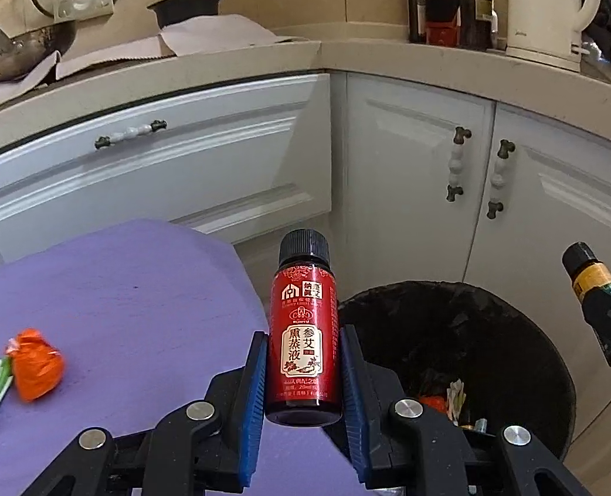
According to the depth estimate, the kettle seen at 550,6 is 40 centimetres from the camera.
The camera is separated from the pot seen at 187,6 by 69 centimetres.
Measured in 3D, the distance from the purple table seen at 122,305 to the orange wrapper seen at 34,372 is 10 centimetres.
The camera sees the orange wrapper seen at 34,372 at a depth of 17 centimetres.
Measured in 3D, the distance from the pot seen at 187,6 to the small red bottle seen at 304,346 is 89 centimetres.
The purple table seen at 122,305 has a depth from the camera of 27 centimetres.
